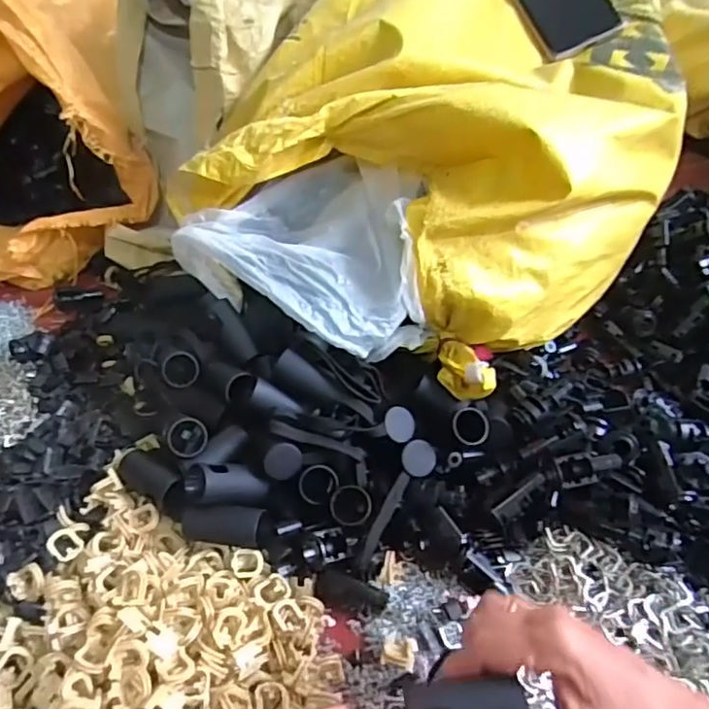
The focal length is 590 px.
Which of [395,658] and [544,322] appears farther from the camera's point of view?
[544,322]

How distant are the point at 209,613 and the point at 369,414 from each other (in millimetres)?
187

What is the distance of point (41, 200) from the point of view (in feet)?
2.42

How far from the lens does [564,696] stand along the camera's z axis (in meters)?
0.28

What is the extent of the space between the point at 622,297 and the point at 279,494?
1.489 ft

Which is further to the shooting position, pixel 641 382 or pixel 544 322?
pixel 641 382

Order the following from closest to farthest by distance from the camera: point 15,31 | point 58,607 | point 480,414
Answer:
point 58,607 → point 480,414 → point 15,31

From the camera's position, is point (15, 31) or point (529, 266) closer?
point (529, 266)

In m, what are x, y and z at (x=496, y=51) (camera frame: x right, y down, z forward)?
(0.137, -0.293, 0.606)

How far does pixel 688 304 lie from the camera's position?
64.3cm

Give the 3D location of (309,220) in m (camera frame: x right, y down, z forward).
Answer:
(-0.044, -0.124, 0.560)

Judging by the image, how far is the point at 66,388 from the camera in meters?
0.56

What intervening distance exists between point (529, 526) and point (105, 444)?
36.3cm

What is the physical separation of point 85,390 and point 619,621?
50.1 cm

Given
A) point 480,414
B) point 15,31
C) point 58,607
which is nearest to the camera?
point 58,607

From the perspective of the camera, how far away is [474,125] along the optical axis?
0.47 meters

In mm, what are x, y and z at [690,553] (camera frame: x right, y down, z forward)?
(264, 158, 472)

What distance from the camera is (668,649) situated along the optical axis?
1.410 ft

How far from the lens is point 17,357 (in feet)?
1.92

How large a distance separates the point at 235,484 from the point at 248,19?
1.480ft

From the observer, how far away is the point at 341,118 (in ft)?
1.61

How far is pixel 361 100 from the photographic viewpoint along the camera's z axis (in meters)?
0.48

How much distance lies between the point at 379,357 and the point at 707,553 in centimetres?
30.7
